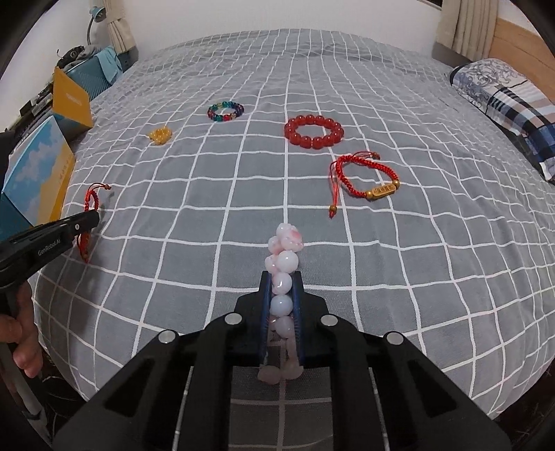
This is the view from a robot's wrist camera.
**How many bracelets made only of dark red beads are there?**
One

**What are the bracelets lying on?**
A grey quilted bed cover

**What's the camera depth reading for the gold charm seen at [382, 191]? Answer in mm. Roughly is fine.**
around 183mm

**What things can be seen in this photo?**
Several bracelets, including beaded and red cord ones, lie on a quilted cover, with a patterned pillow, a blue and orange box-like object, a hand and black gripper parts around the edges.

